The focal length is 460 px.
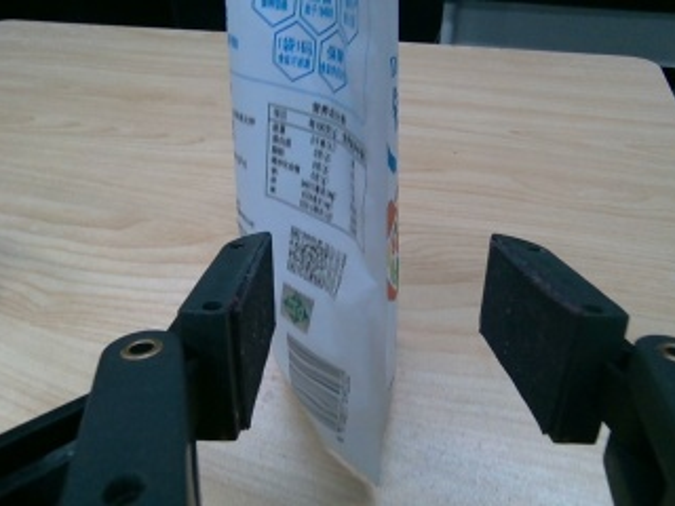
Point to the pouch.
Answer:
[325, 211]

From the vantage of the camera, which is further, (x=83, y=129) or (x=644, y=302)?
(x=83, y=129)

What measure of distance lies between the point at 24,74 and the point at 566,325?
56.2 centimetres

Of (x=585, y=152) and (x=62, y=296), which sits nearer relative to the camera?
(x=62, y=296)

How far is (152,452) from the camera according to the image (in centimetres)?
5.1

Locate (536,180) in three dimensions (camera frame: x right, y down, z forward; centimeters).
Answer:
(12.3, -4.5, 28.2)

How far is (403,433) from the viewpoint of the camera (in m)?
0.169

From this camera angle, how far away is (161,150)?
334mm

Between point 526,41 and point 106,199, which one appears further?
point 526,41

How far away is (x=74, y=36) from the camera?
549 mm

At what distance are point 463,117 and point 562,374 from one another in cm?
30.5

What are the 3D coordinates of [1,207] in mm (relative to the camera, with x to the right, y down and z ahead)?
(-215, -29, 293)

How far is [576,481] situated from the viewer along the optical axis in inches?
6.02

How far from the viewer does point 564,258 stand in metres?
0.231

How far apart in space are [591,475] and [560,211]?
149 millimetres

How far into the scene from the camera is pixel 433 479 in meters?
0.156

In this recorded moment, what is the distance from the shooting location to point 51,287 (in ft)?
0.773

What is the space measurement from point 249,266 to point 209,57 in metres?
0.448
